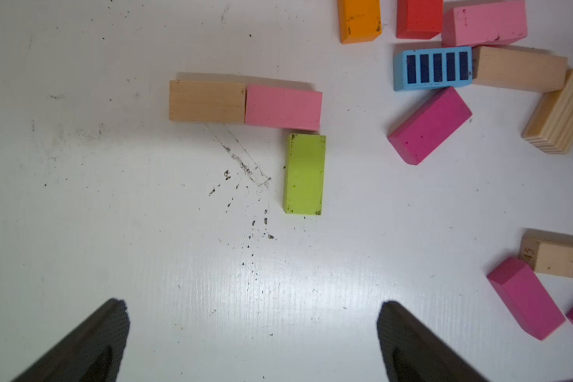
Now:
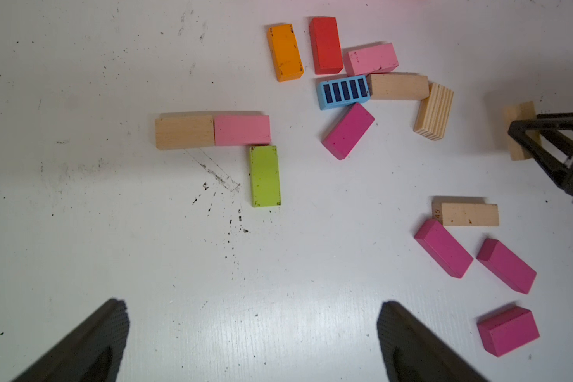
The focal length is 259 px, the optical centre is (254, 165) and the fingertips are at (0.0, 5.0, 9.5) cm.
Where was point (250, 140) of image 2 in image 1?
[292, 123]
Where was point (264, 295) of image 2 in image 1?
[283, 315]
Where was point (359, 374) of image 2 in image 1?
out of view
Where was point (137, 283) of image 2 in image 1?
[136, 278]
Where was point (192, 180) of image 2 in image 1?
[211, 165]
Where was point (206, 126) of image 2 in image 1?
[236, 97]
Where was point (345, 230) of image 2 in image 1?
[397, 255]
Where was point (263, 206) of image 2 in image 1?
[298, 213]
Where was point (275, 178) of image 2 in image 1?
[318, 180]
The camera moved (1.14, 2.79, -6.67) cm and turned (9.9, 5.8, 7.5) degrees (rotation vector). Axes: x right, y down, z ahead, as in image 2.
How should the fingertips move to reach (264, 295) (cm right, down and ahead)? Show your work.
Same point in image 1: (283, 315)
Lens distortion: small
Without the rotation = (283, 315) rotated by (-9.9, -5.8, -7.5) degrees = (283, 376)
Disparity in y = 376 − 295 = 81 px
Pixels from centre = 376 − 165 = 211 px
Depth = (focal length × move down − pixels from centre × move ahead) ÷ disparity = (259 × 2.79 − 211 × (-6.67)) ÷ 81 = (722.61 − (-1407.37)) ÷ 81 = 2129.98 ÷ 81 = 26.3 cm
Right of the camera ≈ 1.0 cm
Down from the camera ≈ 12.3 cm
From the fingertips = (right, down, depth) − fingertips = (1.0, 12.3, 26.3) − (0.0, 5.0, 9.5) = (1.0, 7.3, 16.8) cm
If I closed now, would that point be between the fingertips? no
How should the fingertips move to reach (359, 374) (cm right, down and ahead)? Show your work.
Same point in image 1: out of view, so can't triangulate
Estimated depth ≈ 27.1 cm
Right of the camera ≈ 11.0 cm
Down from the camera ≈ 20.5 cm
From the fingertips = (right, down, depth) − fingertips = (11.0, 20.5, 27.1) − (0.0, 5.0, 9.5) = (11.0, 15.5, 17.6) cm
If I closed now, would that point be between the fingertips? no
